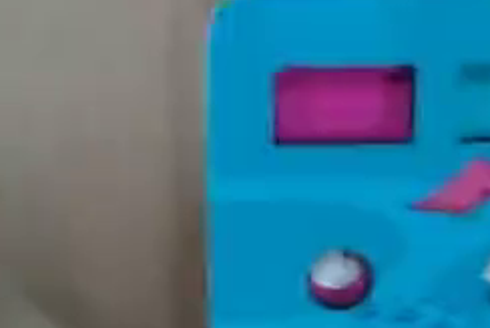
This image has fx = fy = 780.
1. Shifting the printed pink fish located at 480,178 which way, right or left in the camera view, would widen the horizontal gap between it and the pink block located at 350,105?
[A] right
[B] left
[A] right
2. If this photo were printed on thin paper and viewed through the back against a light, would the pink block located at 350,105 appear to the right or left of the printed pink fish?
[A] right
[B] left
[A] right
